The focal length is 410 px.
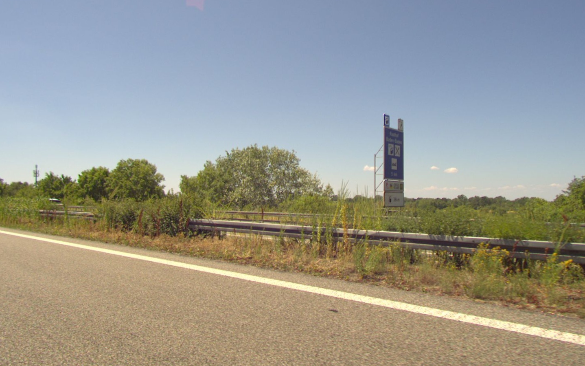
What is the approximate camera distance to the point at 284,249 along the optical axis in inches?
411

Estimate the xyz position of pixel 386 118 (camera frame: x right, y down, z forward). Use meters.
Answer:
(6.86, -4.57, 29.84)

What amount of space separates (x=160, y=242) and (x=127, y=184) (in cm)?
5423

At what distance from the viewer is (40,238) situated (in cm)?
1437

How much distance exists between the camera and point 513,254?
644cm

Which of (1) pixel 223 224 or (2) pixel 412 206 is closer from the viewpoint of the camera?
(1) pixel 223 224

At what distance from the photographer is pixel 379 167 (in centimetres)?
3007

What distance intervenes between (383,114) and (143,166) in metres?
55.9

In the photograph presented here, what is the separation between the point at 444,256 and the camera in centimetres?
818

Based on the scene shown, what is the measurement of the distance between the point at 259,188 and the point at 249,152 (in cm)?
744

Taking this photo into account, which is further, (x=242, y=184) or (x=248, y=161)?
(x=242, y=184)

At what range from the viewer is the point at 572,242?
6381 millimetres

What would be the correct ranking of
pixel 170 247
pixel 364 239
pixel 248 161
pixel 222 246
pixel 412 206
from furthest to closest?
pixel 248 161 > pixel 412 206 > pixel 170 247 > pixel 222 246 > pixel 364 239

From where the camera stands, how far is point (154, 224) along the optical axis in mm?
13135

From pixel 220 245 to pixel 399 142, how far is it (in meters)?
23.0

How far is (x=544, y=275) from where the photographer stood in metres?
5.96

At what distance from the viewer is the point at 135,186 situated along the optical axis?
62.2 metres

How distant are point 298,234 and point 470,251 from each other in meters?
3.94

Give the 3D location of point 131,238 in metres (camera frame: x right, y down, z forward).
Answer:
(-5.36, 1.79, 13.37)

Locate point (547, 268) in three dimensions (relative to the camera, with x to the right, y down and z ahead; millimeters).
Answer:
(4075, 1331, 6569)

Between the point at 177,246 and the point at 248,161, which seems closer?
the point at 177,246

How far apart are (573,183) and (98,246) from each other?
1194 inches

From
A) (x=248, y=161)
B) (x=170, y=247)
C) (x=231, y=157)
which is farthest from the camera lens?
(x=231, y=157)
